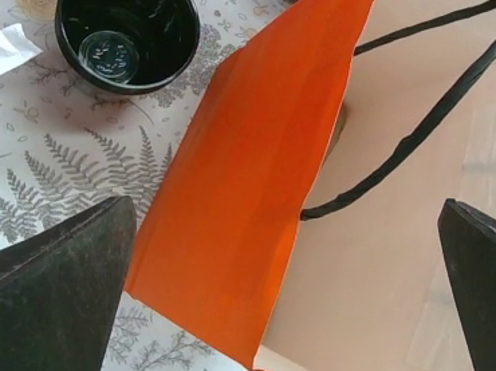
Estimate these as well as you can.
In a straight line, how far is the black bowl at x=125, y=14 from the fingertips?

30 centimetres.

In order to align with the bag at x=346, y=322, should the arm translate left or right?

Right.

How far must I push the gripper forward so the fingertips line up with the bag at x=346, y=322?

5 centimetres.

